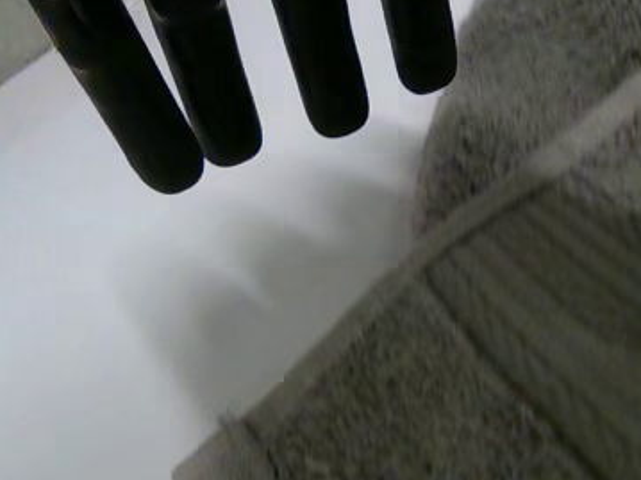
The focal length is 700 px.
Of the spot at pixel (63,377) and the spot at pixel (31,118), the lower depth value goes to the spot at pixel (63,377).
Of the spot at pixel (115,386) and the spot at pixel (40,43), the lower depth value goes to the spot at pixel (115,386).
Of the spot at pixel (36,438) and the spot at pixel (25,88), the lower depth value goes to the spot at pixel (36,438).
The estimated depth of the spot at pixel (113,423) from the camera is 21 cm.
